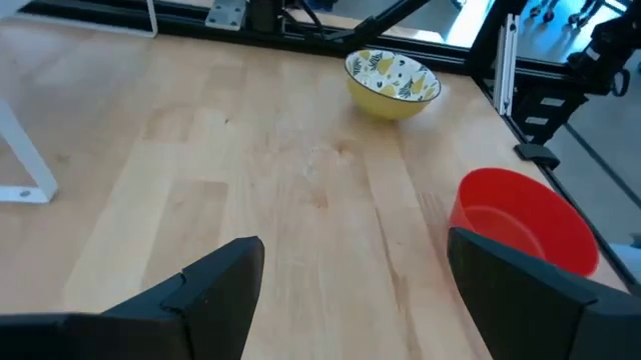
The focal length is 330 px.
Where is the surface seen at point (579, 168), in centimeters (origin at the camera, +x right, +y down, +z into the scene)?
(151.6, -8.9, 189.8)

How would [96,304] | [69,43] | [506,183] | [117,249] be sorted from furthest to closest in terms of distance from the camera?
[69,43]
[506,183]
[117,249]
[96,304]

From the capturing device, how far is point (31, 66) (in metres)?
0.364

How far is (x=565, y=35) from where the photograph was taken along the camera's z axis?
11.221 feet

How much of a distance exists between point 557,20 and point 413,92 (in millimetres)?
4565

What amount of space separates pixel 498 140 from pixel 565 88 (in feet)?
0.902

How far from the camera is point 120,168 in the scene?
29.0 cm

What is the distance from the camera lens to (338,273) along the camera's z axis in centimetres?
25.8

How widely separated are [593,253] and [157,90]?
1.502 feet

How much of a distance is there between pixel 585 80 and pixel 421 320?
606 millimetres

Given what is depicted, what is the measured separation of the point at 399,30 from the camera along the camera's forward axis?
0.658 m

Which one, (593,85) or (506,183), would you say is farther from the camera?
(593,85)

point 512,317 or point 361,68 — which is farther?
point 361,68

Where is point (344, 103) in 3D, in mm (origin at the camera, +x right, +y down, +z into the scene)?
(28, -105, 427)

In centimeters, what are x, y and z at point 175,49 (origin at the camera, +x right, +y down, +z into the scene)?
(-20.4, -18.6, 44.6)

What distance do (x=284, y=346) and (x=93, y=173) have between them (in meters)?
0.221

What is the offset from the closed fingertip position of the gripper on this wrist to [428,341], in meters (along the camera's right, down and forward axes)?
(0.066, 0.096, 0.124)

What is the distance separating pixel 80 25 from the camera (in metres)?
0.441

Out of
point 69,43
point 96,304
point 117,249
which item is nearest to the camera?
point 96,304

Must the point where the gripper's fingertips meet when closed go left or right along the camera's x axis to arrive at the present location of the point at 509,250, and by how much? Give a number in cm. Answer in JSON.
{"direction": "right", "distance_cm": 3.9}

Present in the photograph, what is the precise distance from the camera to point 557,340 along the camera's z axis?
0.063m

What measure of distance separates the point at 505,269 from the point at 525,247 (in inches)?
10.94

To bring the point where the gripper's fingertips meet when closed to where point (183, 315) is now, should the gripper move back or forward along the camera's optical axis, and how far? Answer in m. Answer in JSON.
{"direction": "back", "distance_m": 0.051}

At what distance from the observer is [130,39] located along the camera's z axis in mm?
443

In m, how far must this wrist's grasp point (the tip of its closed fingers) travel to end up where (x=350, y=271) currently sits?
0.161

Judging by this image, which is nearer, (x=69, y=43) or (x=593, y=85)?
(x=69, y=43)

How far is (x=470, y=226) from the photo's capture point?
25.4 cm
